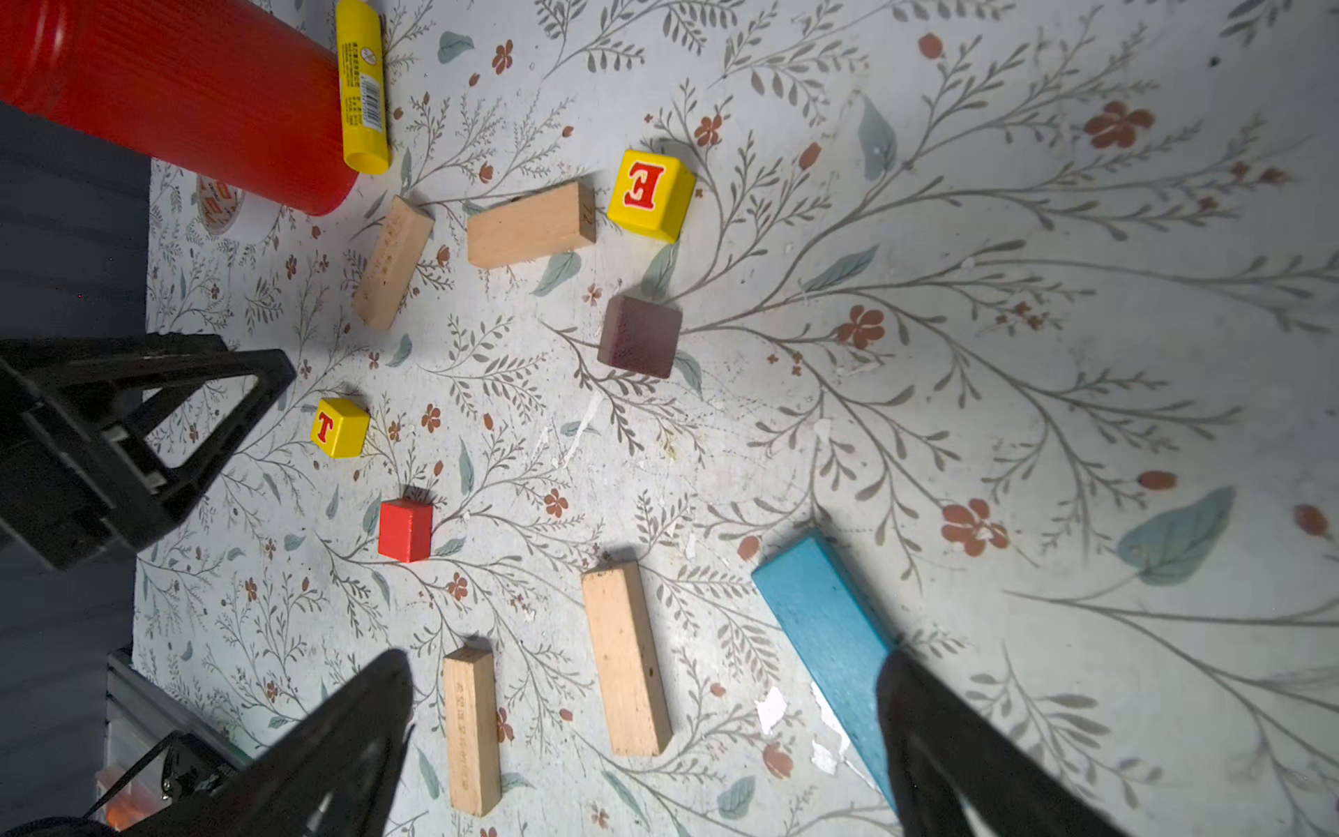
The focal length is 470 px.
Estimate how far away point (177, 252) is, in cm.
46.6
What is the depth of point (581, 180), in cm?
24.1
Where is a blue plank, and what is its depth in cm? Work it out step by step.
Pixel: (826, 623)
Edge pixels: (820, 690), (895, 646)
Size in the image = √((895 − 820)² + (690 − 646)²) = 87 px
Real size ≈ 3.1 cm
Distance from the camera = focal length × real size ÷ size in the image = 470 × 3.1 ÷ 87 = 16.7 cm
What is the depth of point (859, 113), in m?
0.18
